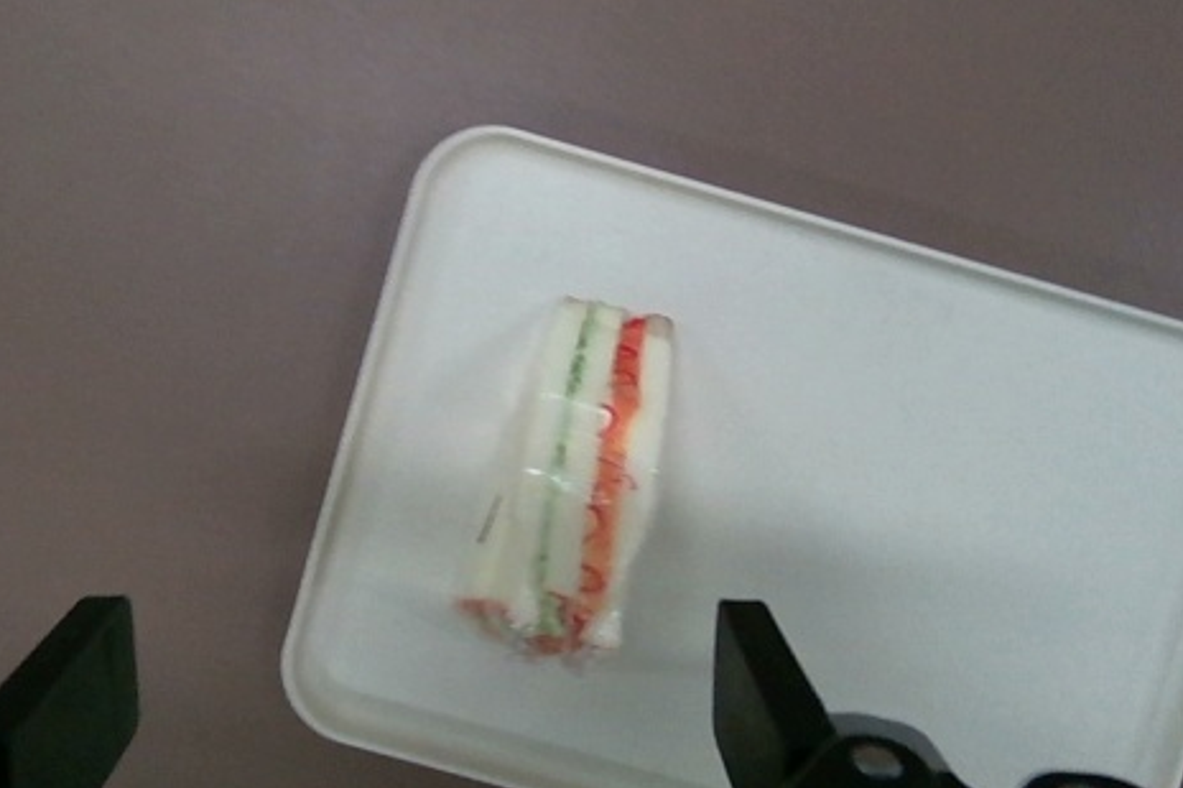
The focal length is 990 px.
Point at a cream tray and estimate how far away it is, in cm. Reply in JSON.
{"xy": [959, 437], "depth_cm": 41.6}
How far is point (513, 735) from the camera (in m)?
0.417
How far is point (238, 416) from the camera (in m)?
0.418
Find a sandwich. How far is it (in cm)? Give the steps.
Location: (572, 478)
Endpoints: (510, 462), (653, 500)
Size in the image = √((653 − 510)² + (500 − 462)²) = 148 px
Actual size ≈ 5.4 cm
Distance = focal length × actual size / size in the image = 990 × 5.4 / 148 = 36.1 cm
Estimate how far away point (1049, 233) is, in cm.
41.5
